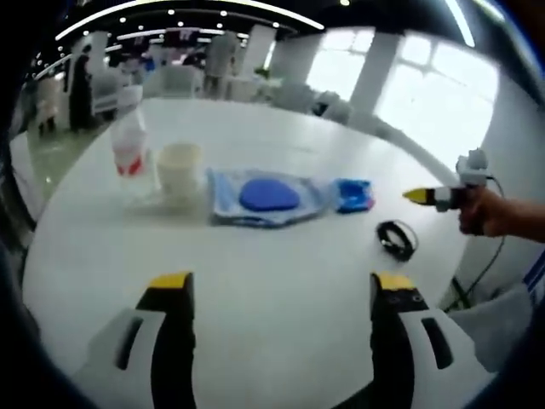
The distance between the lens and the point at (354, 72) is two hundred fifty-two centimetres.
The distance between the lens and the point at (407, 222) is forty-two centimetres.
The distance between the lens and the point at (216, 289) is eighteen centimetres.
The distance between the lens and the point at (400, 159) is one hundred twelve centimetres.
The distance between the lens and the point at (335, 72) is two hundred ninety-four centimetres.
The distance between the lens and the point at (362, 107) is two hundred forty-six centimetres.
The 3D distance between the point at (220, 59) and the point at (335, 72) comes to two hundred thirty-six centimetres.
